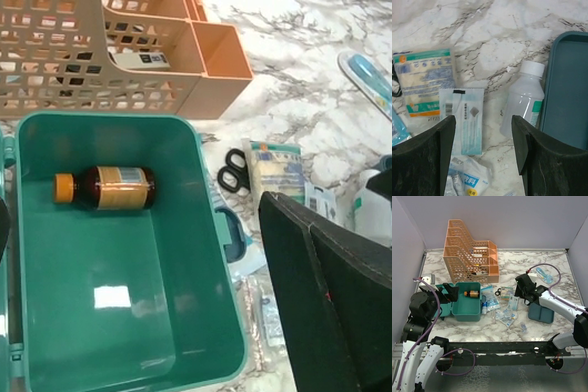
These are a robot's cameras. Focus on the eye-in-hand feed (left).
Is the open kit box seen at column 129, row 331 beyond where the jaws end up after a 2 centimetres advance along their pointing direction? yep
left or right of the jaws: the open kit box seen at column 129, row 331 left
